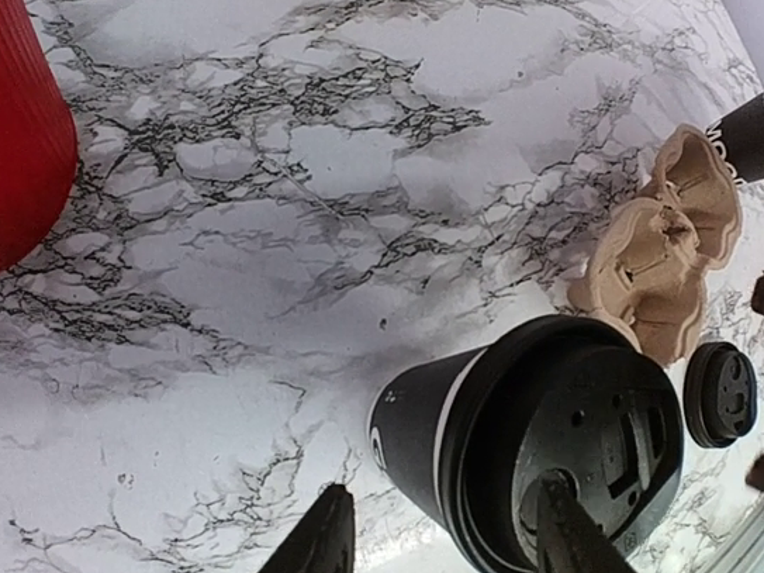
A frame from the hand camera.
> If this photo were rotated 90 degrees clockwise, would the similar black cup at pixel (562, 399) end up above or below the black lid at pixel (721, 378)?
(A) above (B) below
A
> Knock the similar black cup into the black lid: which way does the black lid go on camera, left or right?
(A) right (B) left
A
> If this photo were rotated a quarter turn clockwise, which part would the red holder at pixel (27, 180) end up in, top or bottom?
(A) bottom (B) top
B
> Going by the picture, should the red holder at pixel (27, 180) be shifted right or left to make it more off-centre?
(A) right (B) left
B
